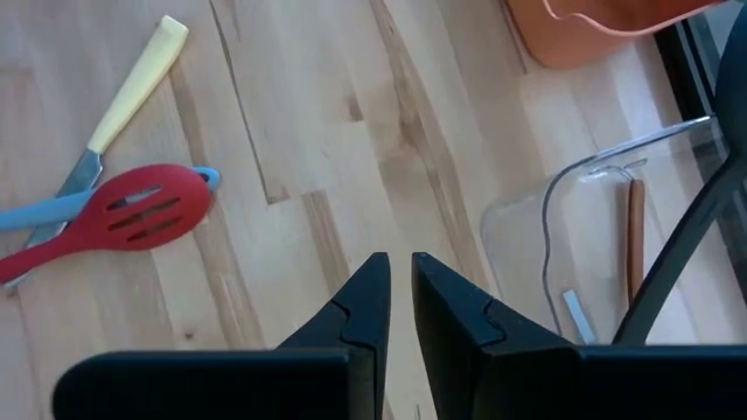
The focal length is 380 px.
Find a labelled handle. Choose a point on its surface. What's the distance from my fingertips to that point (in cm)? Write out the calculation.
Where the fingertips would meet: at (408, 274), depth ≈ 10.9 cm
Labelled handle: at (161, 51), depth ≈ 27.1 cm
Forward = object depth − fingertip depth = 27.1 − 10.9 = 16.2 cm
Right of the fingertips ≈ -16.1 cm
Down from the fingertips ≈ -13.2 cm
Straight-line distance = √(forward² + right² + down²) = √(16.2² + (-16.1)² + (-13.2)²) = 26.4 cm
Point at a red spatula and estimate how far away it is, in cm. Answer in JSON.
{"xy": [118, 225], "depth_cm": 24.9}
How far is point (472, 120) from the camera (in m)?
0.31
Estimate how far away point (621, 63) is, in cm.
32.8
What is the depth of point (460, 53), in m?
0.31
